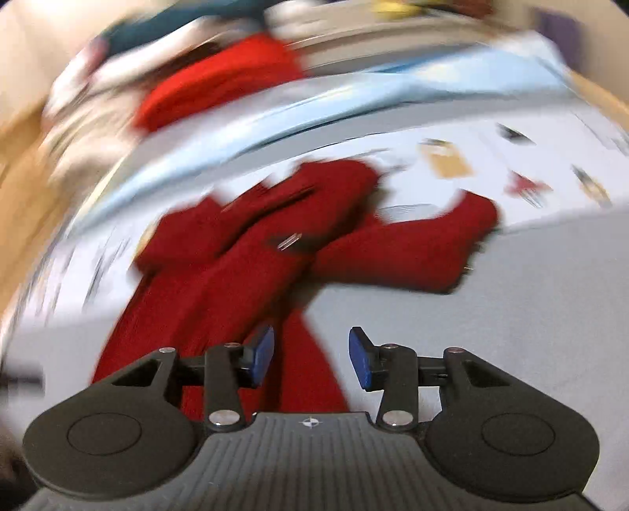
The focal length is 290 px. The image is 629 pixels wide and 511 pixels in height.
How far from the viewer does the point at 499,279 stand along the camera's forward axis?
0.276 metres

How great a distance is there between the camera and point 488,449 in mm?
42

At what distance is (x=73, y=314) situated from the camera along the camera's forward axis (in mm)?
521

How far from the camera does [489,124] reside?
0.462m

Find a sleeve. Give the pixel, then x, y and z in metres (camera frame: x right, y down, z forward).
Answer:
(413,251), at (0.107, -0.014, 0.298)

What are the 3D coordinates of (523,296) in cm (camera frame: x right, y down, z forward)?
(22.5, 3.3, 25.3)

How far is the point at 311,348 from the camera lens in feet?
0.980

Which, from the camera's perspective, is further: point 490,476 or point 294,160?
point 294,160

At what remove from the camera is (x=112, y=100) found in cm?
76.7

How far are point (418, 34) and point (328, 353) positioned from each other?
1334 mm

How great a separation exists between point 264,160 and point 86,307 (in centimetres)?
53.2

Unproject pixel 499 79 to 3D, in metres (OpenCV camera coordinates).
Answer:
(0.481, -0.475, 0.528)

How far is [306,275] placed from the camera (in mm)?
365

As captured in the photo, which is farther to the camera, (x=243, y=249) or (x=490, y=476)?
(x=243, y=249)

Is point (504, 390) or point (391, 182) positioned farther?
point (391, 182)

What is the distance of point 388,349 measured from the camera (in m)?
0.096

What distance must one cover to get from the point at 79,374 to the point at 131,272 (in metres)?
0.239

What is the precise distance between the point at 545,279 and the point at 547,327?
2.35 inches
